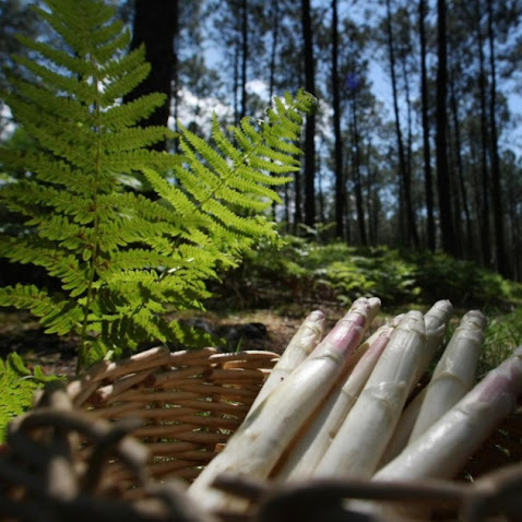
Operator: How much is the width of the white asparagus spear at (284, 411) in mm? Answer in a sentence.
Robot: In reality, the white asparagus spear at (284, 411) is 21 mm wide.
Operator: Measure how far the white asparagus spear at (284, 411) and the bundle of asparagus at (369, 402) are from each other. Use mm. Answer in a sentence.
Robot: From the white asparagus spear at (284, 411) to the bundle of asparagus at (369, 402) it is 42 mm.
